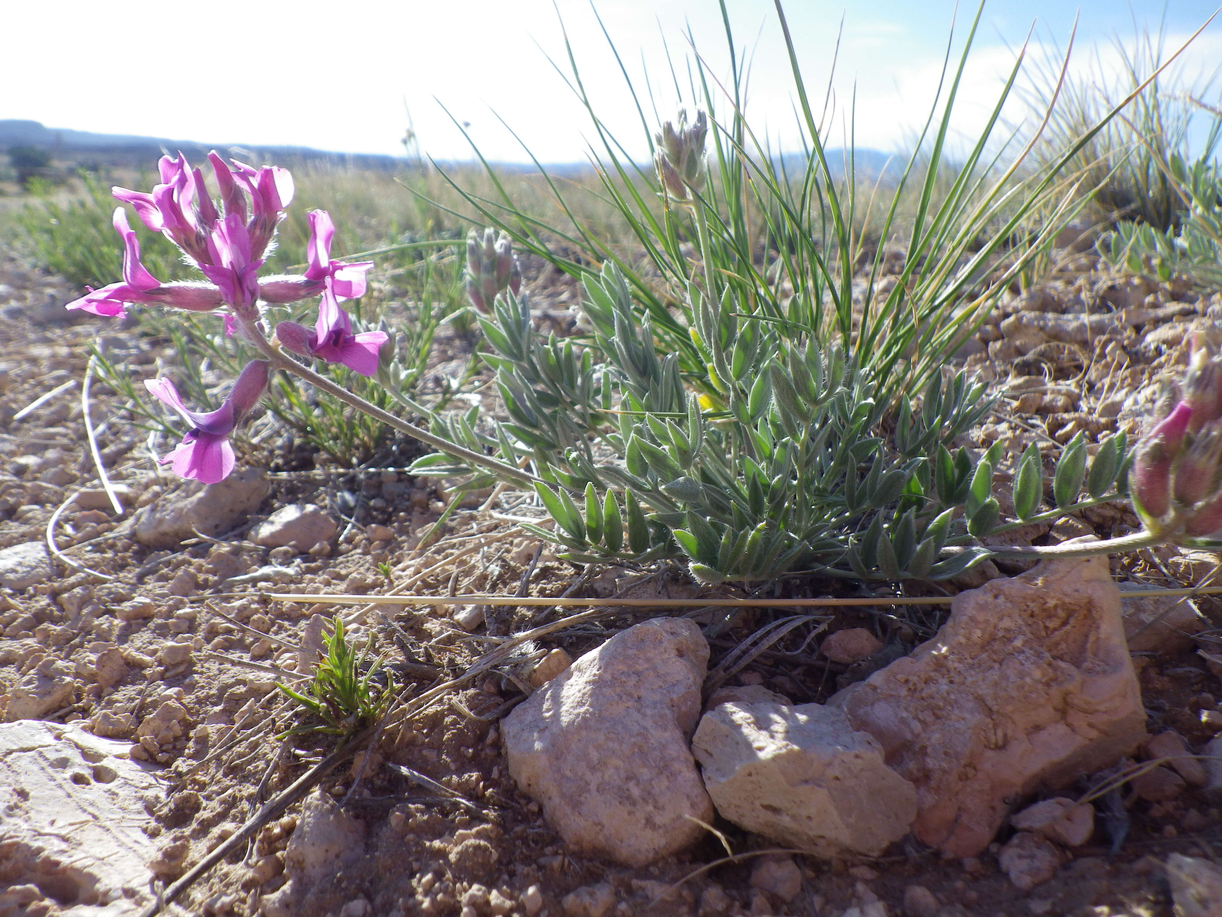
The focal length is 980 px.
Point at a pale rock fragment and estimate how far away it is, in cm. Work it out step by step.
Position in the image: (1006, 700)
Edges: (911, 780), (1118, 602)
Size in the image = √((1118 - 911)² + (780 - 602)²) = 273 px
True size ≈ 4.2 cm
Depth = focal length × true size / size in the image = 980 × 4.2 / 273 = 15.1 cm
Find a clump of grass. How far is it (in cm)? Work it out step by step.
Position in the image: (342, 688)
Edges: (318, 731), (367, 644)
Size in the image = √((367 - 318)² + (731 - 644)²) = 100 px
True size ≈ 1.7 cm
Depth = focal length × true size / size in the image = 980 × 1.7 / 100 = 16.7 cm
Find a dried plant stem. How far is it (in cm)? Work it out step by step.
Position in the image: (611, 600)
Edges: (237, 593), (1220, 593)
Size in the image = 1220 - 237 = 983 px
True size ≈ 17.2 cm
Depth = focal length × true size / size in the image = 980 × 17.2 / 983 = 17.1 cm
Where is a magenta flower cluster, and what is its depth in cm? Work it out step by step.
Position in the image: (234, 285)
Edges: (209, 155), (231, 468)
Size in the image = √((231 - 209)² + (468 - 155)²) = 314 px
True size ≈ 5.2 cm
Depth = focal length × true size / size in the image = 980 × 5.2 / 314 = 16.2 cm
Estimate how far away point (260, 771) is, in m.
0.17
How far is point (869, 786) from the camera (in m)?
0.14
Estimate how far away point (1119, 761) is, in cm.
15.0
